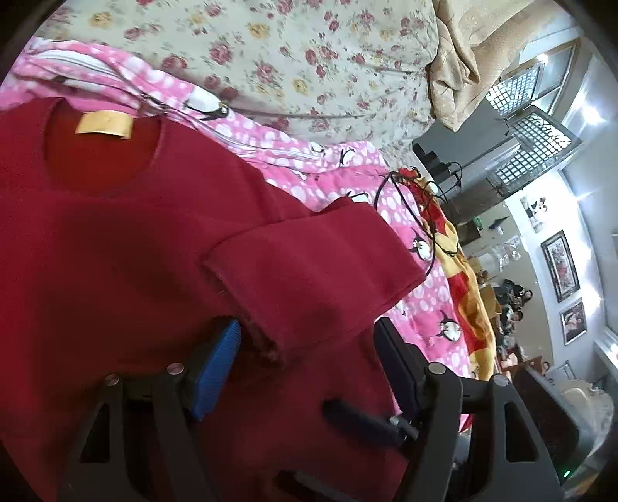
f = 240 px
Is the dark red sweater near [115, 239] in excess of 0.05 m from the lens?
yes

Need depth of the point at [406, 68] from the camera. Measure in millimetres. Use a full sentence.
The estimated depth of the point at [406, 68] from the camera is 351 mm.

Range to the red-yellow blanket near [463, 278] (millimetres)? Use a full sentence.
The camera sees the red-yellow blanket near [463, 278] at a depth of 355 mm.

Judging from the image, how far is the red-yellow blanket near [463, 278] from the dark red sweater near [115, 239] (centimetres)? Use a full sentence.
Measured in 3D, the distance from the red-yellow blanket near [463, 278] to the dark red sweater near [115, 239] is 45.9 cm.

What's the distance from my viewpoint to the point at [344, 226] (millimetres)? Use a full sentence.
In this image, the depth of the point at [344, 226] is roughly 225 mm.

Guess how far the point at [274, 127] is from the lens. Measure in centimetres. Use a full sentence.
Measured from the camera, the point at [274, 127] is 25.5 cm away.

